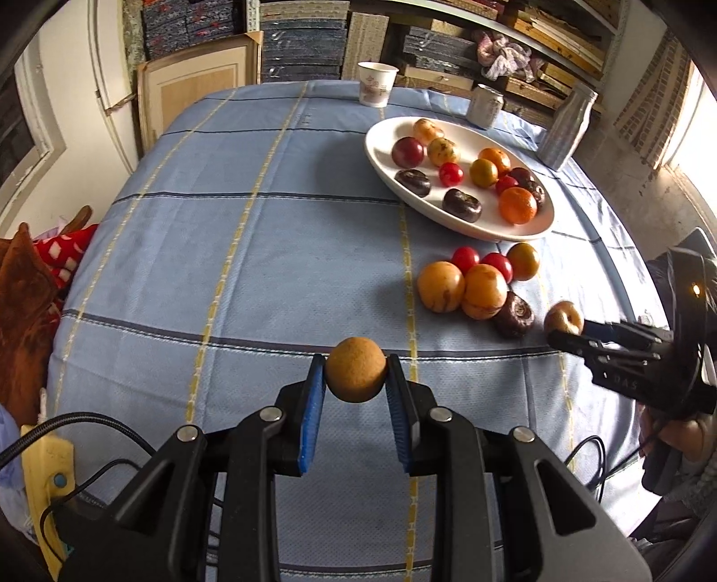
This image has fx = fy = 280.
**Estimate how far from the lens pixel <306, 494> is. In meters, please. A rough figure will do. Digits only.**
0.14

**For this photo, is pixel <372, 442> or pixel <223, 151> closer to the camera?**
pixel <372, 442>

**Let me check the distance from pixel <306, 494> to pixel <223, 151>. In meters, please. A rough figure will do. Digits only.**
0.39

